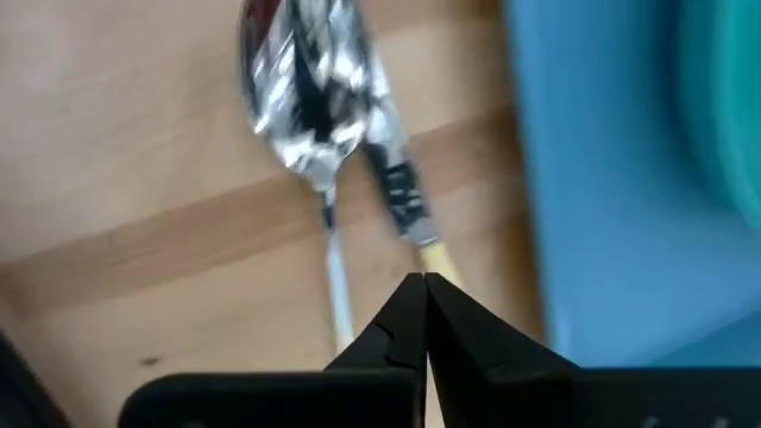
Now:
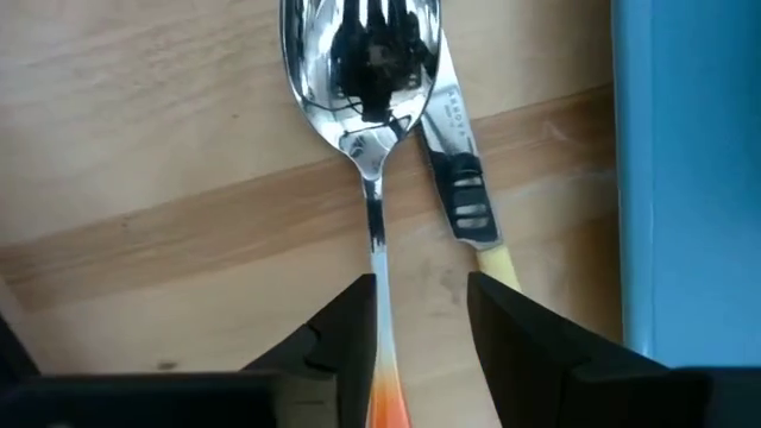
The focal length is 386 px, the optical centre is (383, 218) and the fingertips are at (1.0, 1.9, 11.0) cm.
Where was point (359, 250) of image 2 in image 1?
[315, 251]
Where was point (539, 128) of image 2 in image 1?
[465, 141]
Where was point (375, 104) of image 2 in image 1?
[322, 129]
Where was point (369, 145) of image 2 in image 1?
[319, 164]
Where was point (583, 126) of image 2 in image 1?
[501, 138]
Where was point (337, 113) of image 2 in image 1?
[292, 137]
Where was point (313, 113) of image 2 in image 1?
[272, 138]
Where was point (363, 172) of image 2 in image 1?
[315, 186]
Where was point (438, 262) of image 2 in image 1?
[386, 258]
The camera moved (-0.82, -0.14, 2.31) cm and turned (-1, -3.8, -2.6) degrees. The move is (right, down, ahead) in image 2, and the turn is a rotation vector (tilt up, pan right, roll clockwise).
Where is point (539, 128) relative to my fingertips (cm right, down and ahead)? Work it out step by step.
Same point in image 1: (465, 141)
Lens distortion: small
With the camera's turn undone = (465, 141) rotated by (1, 3.8, 2.6) degrees = (496, 137)
Disparity in x = 496 − 539 = -43 px
Pixels from centre = 496 − 383 = 113 px
Depth = (focal length × move right − pixels from centre × move ahead) ÷ disparity = (386 × (-0.82) − 113 × 2.31) ÷ (-43) = (-316.52 − 261.03) ÷ (-43) = -577.55 ÷ (-43) = 13.4 cm
Right of the camera = (x − centre x) × depth ÷ focal length = (539 − 383) × 13.4 ÷ 386 = 5.4 cm
Down from the camera = (y − centre y) × depth ÷ focal length = (128 − 218) × 13.4 ÷ 386 = -3.1 cm
Offset = (right, down, depth) − fingertips = (5.4, -3.1, 13.4) − (1.0, 1.9, 11.0) = (4.4, -5.0, 2.4) cm
If I closed now, would that point be between the fingertips? no
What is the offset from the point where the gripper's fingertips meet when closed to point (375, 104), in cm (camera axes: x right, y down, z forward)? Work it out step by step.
Same point in image 1: (322, 129)
Lens distortion: small
With the camera's turn undone = (322, 129) rotated by (1, 3.8, 2.6) degrees = (352, 121)
Disparity in x = 352 − 375 = -23 px
Pixels from centre = 352 − 383 = -31 px
Depth = (focal length × move right − pixels from centre × move ahead) ÷ disparity = (386 × (-0.82) − (-31) × 2.31) ÷ (-23) = (-316.52 − (-71.61)) ÷ (-23) = -244.91 ÷ (-23) = 10.6 cm
Right of the camera = (x − centre x) × depth ÷ focal length = (375 − 383) × 10.6 ÷ 386 = -0.2 cm
Down from the camera = (y − centre y) × depth ÷ focal length = (104 − 218) × 10.6 ÷ 386 = -3.1 cm
Offset = (right, down, depth) − fingertips = (-0.2, -3.1, 10.6) − (1.0, 1.9, 11.0) = (-1.2, -5.0, -0.4) cm
If I closed now, would that point be between the fingertips? no
